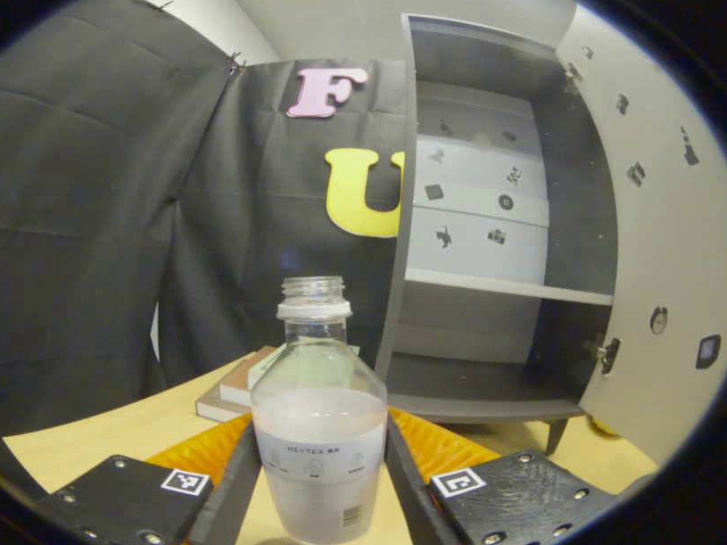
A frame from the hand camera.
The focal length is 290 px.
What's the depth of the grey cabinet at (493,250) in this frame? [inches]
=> roughly 25.7 inches
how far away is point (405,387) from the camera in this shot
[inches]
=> roughly 17.4 inches
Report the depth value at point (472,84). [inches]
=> roughly 25.4 inches
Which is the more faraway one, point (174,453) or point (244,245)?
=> point (244,245)
